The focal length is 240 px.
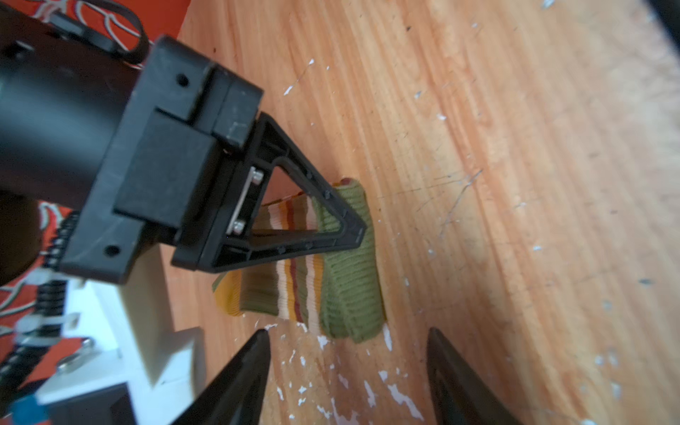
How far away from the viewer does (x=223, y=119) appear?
0.072 metres

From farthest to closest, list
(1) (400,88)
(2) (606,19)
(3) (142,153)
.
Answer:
(1) (400,88), (2) (606,19), (3) (142,153)

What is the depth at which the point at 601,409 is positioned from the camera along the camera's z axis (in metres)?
0.085

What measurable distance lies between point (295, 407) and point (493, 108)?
243 millimetres

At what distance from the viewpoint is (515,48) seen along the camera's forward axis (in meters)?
0.102

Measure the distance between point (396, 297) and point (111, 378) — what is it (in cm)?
12.6

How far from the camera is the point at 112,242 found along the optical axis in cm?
6.1

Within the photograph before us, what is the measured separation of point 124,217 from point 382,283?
122mm

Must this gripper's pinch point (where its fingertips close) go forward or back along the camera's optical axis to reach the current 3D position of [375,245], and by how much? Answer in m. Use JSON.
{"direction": "forward", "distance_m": 0.054}

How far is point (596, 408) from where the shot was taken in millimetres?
86

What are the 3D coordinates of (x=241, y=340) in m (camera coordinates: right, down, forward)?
(-0.113, 0.138, 0.259)

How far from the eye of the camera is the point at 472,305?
0.112 meters

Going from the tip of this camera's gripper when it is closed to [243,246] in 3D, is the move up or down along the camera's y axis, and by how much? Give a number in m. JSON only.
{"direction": "up", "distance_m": 0.035}

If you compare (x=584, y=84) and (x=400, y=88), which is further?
(x=400, y=88)

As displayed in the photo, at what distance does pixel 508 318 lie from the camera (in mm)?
103

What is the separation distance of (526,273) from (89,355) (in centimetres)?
17.9

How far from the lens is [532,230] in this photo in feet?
0.321

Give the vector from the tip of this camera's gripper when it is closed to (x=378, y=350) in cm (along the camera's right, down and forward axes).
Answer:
(2.1, 3.2, 5.1)

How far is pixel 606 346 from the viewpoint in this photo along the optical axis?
84mm

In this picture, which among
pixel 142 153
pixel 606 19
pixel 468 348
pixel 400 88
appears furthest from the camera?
pixel 400 88

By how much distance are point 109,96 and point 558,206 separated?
162 millimetres

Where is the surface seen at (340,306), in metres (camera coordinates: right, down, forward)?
(-0.003, 0.055, 0.138)

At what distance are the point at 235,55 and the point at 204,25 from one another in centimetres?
12.8

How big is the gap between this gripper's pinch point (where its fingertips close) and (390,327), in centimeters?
5.6

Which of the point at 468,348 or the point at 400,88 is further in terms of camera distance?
the point at 400,88

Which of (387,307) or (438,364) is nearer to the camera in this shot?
(438,364)

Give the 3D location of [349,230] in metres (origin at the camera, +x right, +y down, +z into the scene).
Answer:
(0.002, 0.013, 0.134)
